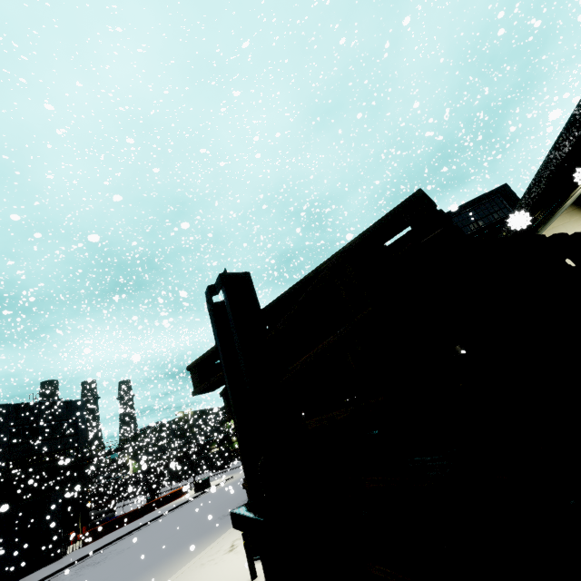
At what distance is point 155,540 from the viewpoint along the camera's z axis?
19.3 m

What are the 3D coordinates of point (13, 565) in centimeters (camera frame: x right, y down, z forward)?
(-2039, 2019, 2136)

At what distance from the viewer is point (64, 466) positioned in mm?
33250

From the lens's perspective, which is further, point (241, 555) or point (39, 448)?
point (39, 448)

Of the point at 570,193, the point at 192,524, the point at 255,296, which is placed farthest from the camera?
the point at 192,524

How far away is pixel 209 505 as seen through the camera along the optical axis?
2520 centimetres

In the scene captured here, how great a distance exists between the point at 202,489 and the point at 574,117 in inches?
1668

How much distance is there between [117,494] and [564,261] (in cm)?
10282

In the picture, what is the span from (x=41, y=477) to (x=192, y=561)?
1219 inches

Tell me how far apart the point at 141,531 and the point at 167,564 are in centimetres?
1458

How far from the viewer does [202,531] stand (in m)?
17.3

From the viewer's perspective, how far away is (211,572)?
1025 centimetres

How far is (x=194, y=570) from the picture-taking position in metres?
11.0

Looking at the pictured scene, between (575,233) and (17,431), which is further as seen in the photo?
(17,431)

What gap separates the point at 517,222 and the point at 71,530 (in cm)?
4702

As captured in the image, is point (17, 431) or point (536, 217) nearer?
point (536, 217)

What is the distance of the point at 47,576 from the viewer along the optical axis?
1917 cm

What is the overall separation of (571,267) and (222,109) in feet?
28.8

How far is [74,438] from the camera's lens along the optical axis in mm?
35531

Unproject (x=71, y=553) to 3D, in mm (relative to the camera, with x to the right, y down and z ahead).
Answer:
(-18360, 22009, 24328)

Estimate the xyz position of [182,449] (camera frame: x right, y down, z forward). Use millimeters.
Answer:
(-28498, 41853, 76312)

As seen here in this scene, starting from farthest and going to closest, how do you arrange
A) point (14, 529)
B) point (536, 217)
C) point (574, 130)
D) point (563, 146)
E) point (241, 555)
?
1. point (14, 529)
2. point (241, 555)
3. point (536, 217)
4. point (563, 146)
5. point (574, 130)

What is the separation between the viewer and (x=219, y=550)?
12.1 m
